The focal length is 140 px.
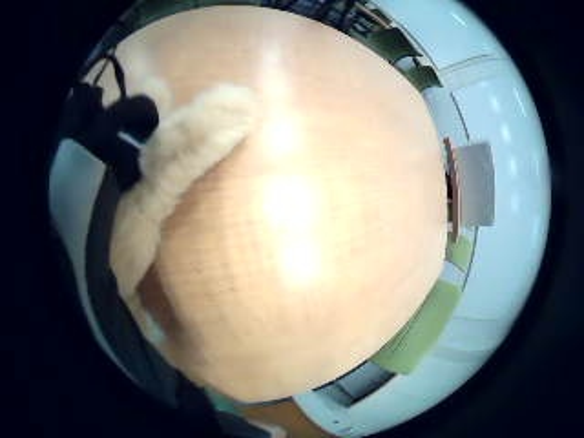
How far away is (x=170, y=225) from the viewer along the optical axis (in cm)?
4.4

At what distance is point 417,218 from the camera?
91mm

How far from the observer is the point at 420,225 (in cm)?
9.1
